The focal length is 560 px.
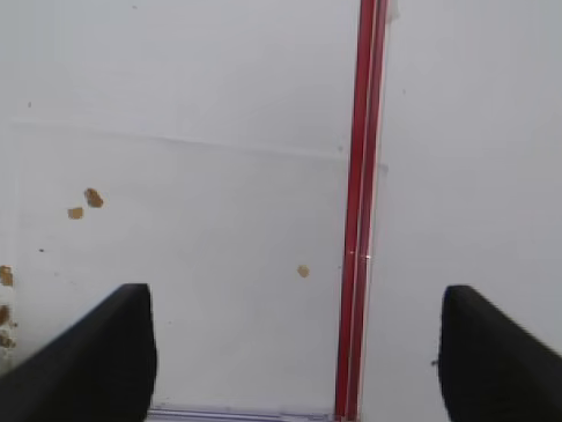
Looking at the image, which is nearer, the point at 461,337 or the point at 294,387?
the point at 461,337

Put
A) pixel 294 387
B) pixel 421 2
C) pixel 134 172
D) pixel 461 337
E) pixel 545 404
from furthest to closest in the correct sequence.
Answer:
1. pixel 294 387
2. pixel 134 172
3. pixel 421 2
4. pixel 461 337
5. pixel 545 404

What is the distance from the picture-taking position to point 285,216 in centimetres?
24.1

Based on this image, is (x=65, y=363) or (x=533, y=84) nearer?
(x=65, y=363)

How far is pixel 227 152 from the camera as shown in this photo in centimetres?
23.5

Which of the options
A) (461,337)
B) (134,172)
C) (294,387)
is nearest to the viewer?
(461,337)

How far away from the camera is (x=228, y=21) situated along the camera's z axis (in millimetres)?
222

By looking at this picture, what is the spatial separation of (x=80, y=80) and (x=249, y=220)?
0.090m

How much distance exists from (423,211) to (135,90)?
0.426 ft

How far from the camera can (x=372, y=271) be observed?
0.245 meters

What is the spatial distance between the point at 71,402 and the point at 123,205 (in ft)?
0.548

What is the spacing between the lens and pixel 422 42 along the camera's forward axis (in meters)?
0.220

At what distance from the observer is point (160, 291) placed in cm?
25.2

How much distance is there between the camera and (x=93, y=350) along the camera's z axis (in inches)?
3.61

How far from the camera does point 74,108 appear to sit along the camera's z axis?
0.234 m

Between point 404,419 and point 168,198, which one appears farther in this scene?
point 404,419

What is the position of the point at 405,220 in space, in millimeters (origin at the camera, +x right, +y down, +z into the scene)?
(53, 4, 239)

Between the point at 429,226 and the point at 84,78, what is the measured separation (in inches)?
6.13

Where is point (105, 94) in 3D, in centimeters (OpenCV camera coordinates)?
(-7.2, -4.8, 23.2)

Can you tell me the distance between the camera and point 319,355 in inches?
10.08

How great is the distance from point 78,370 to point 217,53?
16.4cm

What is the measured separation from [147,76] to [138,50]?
11 millimetres

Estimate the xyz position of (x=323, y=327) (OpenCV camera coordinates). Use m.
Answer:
(0.019, 0.051, 0.253)
